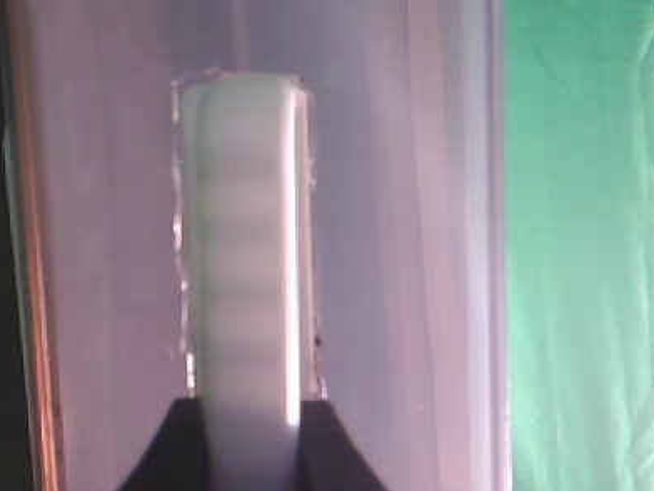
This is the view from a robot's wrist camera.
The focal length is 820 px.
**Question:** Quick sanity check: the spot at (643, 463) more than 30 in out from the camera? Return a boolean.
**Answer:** False

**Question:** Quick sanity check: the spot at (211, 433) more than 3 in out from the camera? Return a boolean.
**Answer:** True

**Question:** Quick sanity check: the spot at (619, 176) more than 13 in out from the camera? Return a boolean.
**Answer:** True

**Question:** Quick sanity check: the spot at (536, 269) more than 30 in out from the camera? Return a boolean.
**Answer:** False

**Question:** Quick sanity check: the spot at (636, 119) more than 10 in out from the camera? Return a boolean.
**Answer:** True

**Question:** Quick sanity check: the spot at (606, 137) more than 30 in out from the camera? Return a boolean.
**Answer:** False

